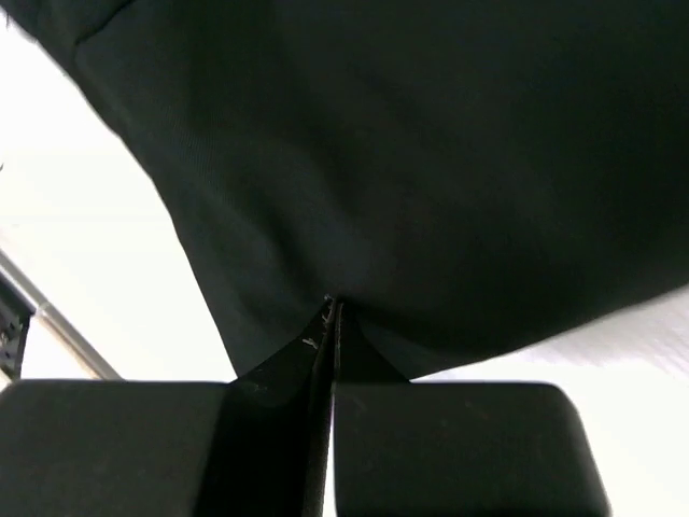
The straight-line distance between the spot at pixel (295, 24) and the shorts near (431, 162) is 7 cm.
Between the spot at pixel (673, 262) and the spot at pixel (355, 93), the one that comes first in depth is the spot at pixel (673, 262).
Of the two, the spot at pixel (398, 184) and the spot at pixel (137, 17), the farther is the spot at pixel (137, 17).
